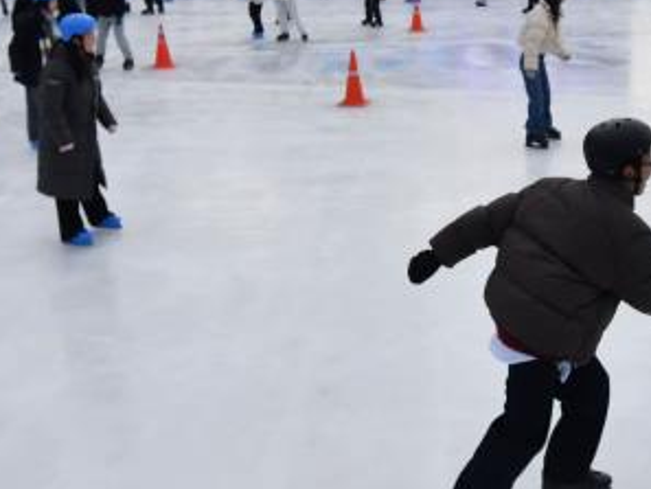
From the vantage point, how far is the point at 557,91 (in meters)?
11.1

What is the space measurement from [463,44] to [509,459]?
13087mm

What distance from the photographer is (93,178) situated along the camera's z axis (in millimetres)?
6839

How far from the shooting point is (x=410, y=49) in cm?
1488

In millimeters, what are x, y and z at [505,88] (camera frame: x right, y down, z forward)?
(2133, -1848, 11297)

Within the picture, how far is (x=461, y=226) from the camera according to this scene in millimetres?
2781

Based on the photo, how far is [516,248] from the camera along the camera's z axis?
2651 mm

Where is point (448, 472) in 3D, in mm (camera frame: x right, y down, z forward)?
(468, 852, 3695)

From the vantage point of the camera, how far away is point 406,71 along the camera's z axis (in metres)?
12.9

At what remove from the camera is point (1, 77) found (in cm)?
1355

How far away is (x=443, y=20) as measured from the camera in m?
18.8

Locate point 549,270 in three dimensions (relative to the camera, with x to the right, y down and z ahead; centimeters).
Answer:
(60, 8, 257)

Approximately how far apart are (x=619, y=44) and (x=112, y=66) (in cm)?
755

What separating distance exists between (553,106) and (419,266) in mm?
7762

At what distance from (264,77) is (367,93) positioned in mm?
1982

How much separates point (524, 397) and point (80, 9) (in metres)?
12.4

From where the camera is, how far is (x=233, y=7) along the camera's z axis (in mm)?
22475
